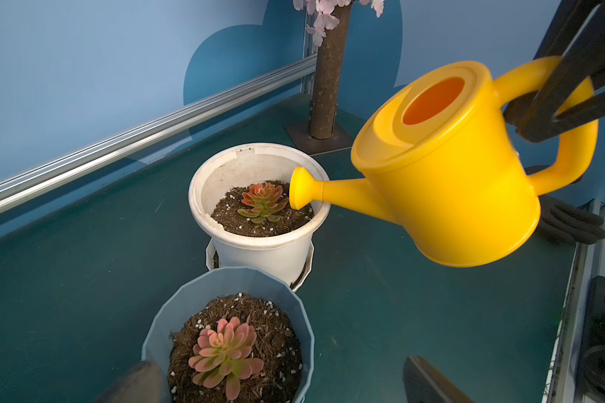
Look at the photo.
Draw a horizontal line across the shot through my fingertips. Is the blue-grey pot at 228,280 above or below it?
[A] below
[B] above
[B]
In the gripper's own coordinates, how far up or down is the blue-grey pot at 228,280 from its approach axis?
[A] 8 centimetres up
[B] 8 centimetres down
[B]
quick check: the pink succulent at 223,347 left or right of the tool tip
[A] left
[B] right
[A]
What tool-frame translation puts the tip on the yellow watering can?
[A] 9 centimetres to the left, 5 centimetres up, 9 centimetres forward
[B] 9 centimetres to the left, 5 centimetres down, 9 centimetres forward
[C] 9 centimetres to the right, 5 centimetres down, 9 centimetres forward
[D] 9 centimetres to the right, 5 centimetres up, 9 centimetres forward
[D]
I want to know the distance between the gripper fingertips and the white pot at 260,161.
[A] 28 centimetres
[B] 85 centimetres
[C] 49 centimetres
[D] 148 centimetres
[A]
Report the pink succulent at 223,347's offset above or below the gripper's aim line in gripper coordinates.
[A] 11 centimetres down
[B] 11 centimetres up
[A]
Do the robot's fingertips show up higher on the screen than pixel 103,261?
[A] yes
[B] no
[B]
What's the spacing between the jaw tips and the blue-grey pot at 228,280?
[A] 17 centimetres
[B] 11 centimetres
[A]
